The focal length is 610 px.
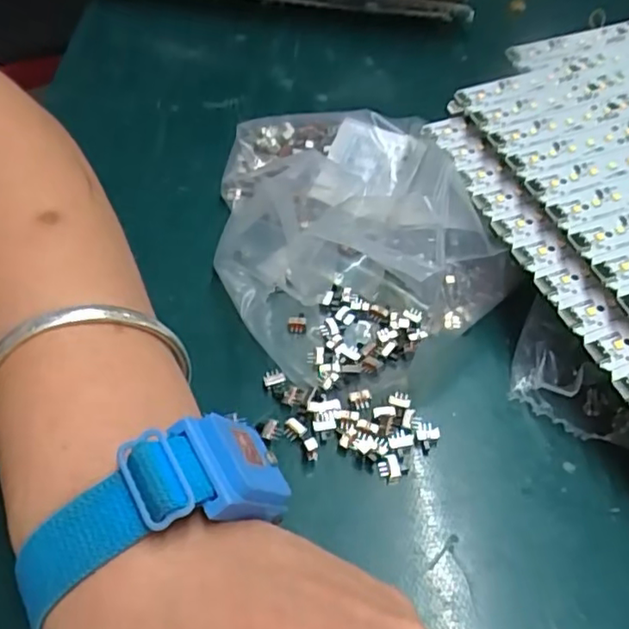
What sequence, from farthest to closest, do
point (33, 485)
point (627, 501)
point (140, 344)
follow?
point (627, 501)
point (140, 344)
point (33, 485)

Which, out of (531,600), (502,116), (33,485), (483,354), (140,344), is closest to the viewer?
(33,485)

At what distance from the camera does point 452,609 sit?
20.6cm

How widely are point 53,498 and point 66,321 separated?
0.170 feet

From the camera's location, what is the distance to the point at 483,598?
0.21 m

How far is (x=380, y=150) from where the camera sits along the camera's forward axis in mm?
335

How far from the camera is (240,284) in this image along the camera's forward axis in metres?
0.29

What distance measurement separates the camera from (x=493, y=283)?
0.957 ft

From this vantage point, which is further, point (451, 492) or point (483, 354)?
point (483, 354)

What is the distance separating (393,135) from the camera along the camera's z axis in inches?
13.57

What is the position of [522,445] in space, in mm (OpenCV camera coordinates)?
(83, 52, 245)

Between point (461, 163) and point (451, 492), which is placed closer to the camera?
point (451, 492)

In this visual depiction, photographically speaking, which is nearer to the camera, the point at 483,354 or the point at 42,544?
the point at 42,544

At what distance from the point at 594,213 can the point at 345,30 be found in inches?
11.88

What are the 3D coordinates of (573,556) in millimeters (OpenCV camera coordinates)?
(92, 86, 218)

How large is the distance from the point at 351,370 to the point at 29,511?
0.14 metres

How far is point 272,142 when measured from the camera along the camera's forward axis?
14.08 inches

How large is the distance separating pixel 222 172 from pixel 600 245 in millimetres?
199

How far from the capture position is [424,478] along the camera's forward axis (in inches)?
9.32

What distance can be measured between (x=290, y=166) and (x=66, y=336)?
0.623 ft

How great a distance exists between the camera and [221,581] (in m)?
0.14

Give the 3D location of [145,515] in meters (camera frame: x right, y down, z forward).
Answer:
(-0.040, 0.047, 0.143)

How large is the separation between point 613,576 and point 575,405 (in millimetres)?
67
